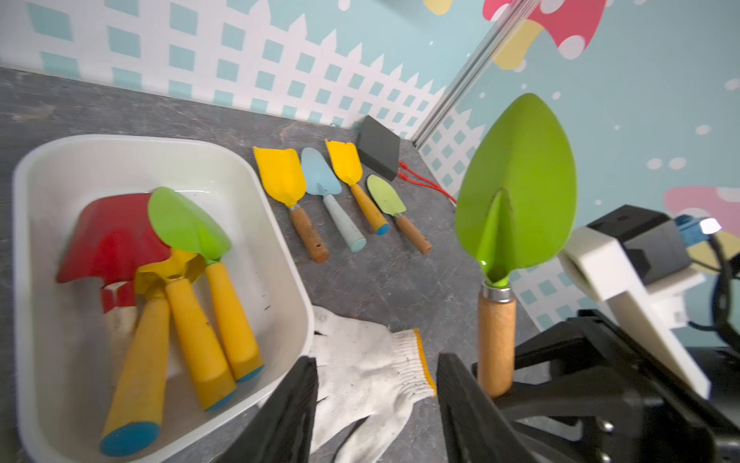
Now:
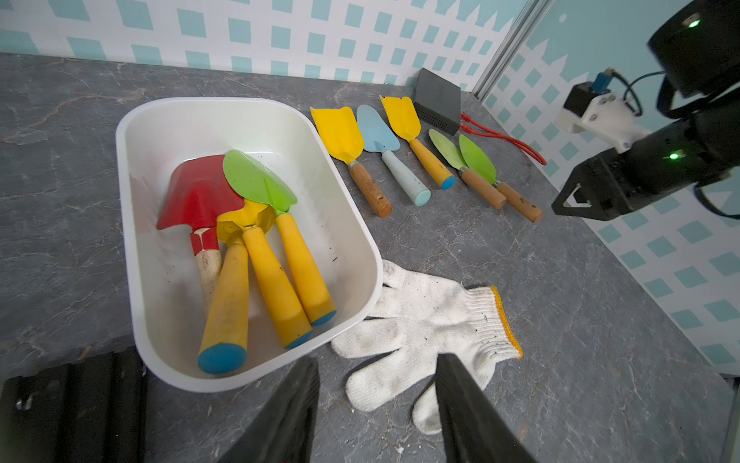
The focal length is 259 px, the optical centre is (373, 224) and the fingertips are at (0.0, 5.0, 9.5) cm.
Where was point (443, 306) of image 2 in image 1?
[370, 351]
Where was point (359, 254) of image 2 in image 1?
[291, 303]
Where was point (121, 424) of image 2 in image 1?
out of view
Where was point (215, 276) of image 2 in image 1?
[128, 336]
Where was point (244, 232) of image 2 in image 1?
[168, 284]
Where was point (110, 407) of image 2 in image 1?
out of view
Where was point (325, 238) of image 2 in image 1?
[258, 285]
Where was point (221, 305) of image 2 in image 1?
[134, 374]
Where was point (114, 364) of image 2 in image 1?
out of view
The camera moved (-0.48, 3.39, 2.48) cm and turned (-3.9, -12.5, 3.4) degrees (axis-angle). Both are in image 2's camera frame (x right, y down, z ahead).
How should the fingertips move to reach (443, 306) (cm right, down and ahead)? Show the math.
Match in image 1: (370, 351)
Lens distortion: small, but non-square pixels can throw off triangulation
Depth ≈ 28.6 cm
Right of the camera ≈ 7.7 cm
Down from the camera ≈ 8.5 cm
Offset = (right, down, depth) - fingertips = (7.7, 8.5, 28.6) - (0.0, 5.0, 9.5) = (7.7, 3.5, 19.1) cm
Would the fingertips close on that exact spot? no
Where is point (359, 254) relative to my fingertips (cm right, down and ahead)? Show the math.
Match in image 1: (291, 303)
Lens distortion: small, but non-square pixels can throw off triangulation
Depth ≈ 23.3 cm
Right of the camera ≈ -1.3 cm
Down from the camera ≈ 2.5 cm
Offset = (right, down, depth) - fingertips = (-1.3, 2.5, 23.3) - (0.0, 5.0, 9.5) = (-1.3, -2.5, 13.8) cm
Would the fingertips close on that exact spot? no
